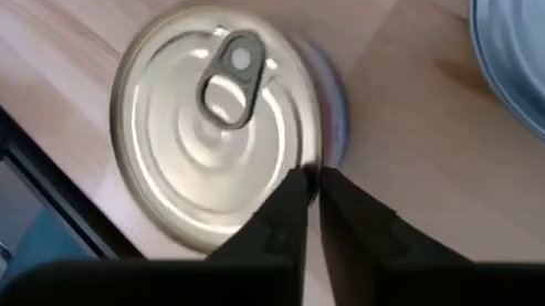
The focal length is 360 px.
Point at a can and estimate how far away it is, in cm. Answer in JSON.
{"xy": [230, 113], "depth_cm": 12.3}
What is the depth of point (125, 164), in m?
0.137
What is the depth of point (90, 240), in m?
0.226
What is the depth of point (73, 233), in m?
0.233
